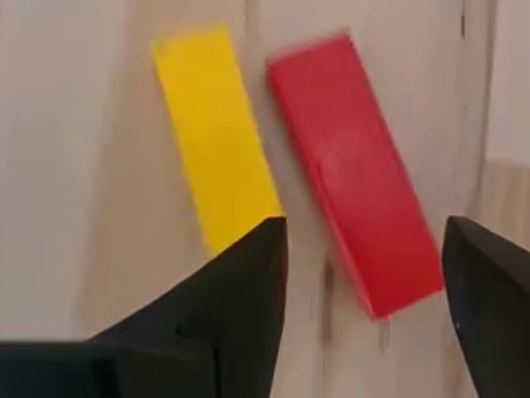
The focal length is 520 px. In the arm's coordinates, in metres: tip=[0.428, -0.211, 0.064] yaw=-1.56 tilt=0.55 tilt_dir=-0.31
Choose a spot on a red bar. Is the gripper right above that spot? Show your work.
Red bar: at (357, 193)
Going straight down, the gripper lands at: (311, 238)
Offset right in the picture ≈ 0.012 m
Offset up in the picture ≈ 0.014 m
Picture right, in the arm's axes = (cos(yaw), sin(yaw)) = (cos(-1.56), sin(-1.56)) = (0.011, -1.000)
Picture up, in the arm's axes = (-sin(yaw), cos(yaw)) = (1.000, 0.011)
Move = offset right × picture right + offset up × picture up = 0.012 × (0.011, -1.000) + 0.014 × (1.000, 0.011) = (0.014, -0.012) m
Goal = tip + move = (0.428, -0.211) + (0.014, -0.012) = (0.442, -0.223) m
Length of the move = √(0.014² + (-0.012)²) = 0.018 m
Lined up (within 0.02 m)? 0.018 < 0.02, so yes
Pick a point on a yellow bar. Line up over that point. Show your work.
Yellow bar: at (217, 136)
Going straight down, the gripper lands at: (311, 238)
Offset right in the picture ≈ -0.032 m
Offset up in the picture ≈ 0.030 m
Picture right, in the arm's axes = (cos(yaw), sin(yaw)) = (cos(-1.56), sin(-1.56)) = (0.011, -1.000)
Picture up, in the arm's axes = (-sin(yaw), cos(yaw)) = (1.000, 0.011)
Move = offset right × picture right + offset up × picture up = -0.032 × (0.011, -1.000) + 0.030 × (1.000, 0.011) = (0.030, 0.032) m
Goal = tip + move = (0.428, -0.211) + (0.030, 0.032) = (0.458, -0.179) m
Length of the move = √(0.030² + 0.032²) = 0.044 m
Lined up before moving (within 0.02 m)? 0.044 ≥ 0.02, so no
